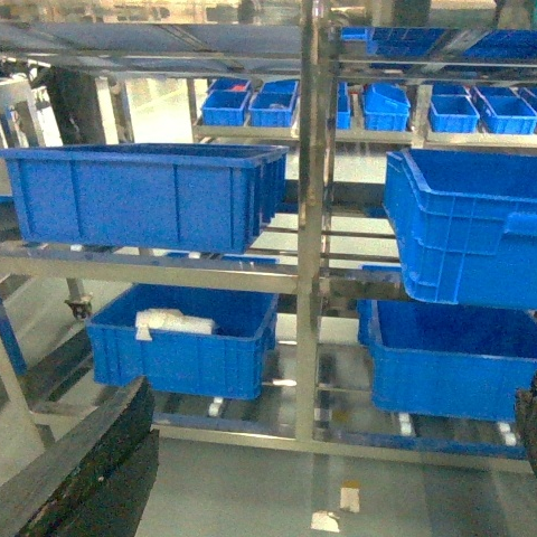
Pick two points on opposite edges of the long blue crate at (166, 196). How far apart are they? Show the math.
Real size ≈ 55.1 cm
Opposite edges: (12, 192), (280, 200)
Apparent size = √((280 − 12)² + (200 − 192)²) = 268 px
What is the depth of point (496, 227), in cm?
59.4
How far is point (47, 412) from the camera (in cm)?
103.6
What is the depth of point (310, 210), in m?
0.714
